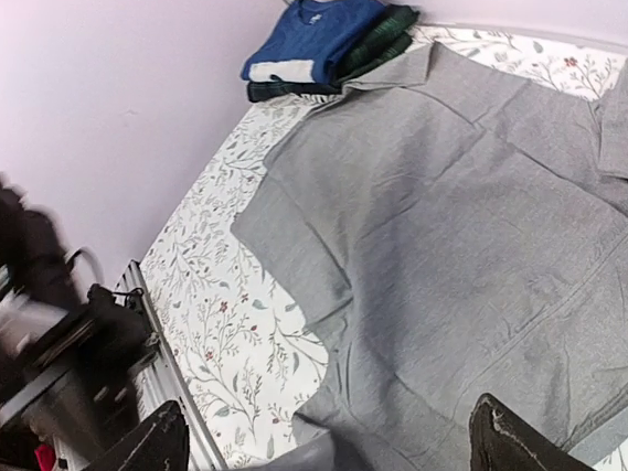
- How far off is pixel (259, 114) from whoever took this picture?
[A] 76.1 cm
[B] 35.1 cm
[C] 7.5 cm
[D] 16.2 cm
- [A]
- How far off is pixel (606, 175) from whoever took this picture?
[A] 27.9 cm
[B] 47.2 cm
- [A]
- How far off is the folded navy T-shirt at (316, 32) from whoever took this picture?
[A] 121.0 cm
[B] 254.7 cm
[C] 57.4 cm
- [C]
- How far off is the grey shirt at (465, 209) from whoever took this picture?
[A] 54.3 cm
[B] 25.5 cm
[C] 37.2 cm
- [C]
- How far off is pixel (381, 170) from whoever took this picture?
[A] 23.1 cm
[B] 47.1 cm
- [B]
- How far off is pixel (588, 235) from whoever took this picture?
[A] 27.3 cm
[B] 17.9 cm
[C] 41.8 cm
[D] 64.0 cm
- [A]
